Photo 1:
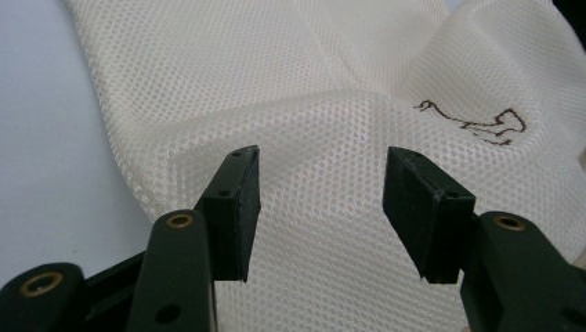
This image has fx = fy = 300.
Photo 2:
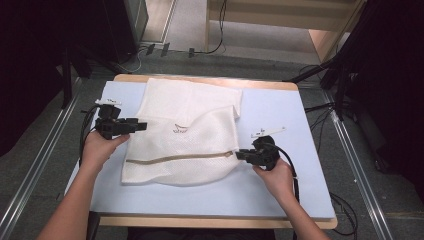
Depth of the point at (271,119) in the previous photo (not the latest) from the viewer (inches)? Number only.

6.4

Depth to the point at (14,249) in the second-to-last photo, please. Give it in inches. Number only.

5.6

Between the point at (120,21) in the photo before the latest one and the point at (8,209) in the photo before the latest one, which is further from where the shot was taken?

point at (120,21) in the photo before the latest one

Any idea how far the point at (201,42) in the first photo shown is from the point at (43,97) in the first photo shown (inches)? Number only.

4.1

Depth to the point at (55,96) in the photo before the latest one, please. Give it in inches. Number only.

7.0

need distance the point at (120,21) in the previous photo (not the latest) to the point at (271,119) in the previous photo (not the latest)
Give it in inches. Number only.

5.1

